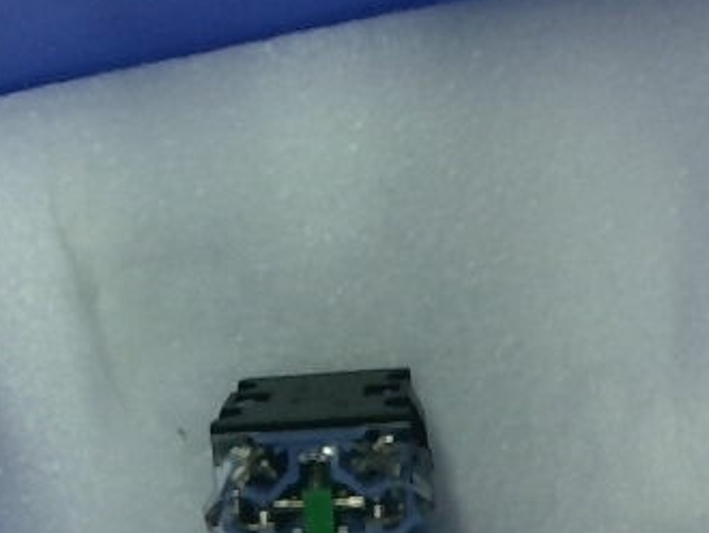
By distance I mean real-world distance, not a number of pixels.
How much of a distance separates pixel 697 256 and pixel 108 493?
0.120 m

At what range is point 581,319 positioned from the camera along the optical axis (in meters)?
0.188

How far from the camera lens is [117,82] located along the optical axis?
0.589 ft

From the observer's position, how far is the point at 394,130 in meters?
0.181

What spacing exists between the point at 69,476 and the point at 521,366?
0.293ft

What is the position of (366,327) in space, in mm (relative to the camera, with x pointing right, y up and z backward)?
(2, -12, -187)

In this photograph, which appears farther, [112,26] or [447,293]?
[447,293]

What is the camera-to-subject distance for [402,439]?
0.163 metres

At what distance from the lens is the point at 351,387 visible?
0.583 feet

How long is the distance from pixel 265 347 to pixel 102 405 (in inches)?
1.31

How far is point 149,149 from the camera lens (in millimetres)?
181

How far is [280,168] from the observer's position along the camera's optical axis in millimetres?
182

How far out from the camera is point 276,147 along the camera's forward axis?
0.181 metres

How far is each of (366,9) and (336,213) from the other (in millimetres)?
37

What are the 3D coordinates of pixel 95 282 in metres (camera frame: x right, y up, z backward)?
(-0.048, -0.003, -0.185)

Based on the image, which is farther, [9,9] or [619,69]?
[619,69]

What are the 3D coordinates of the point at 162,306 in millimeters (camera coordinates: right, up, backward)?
(-36, -7, -186)

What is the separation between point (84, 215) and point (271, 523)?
0.066 metres

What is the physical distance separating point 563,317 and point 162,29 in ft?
0.294

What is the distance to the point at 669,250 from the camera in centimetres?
18.5
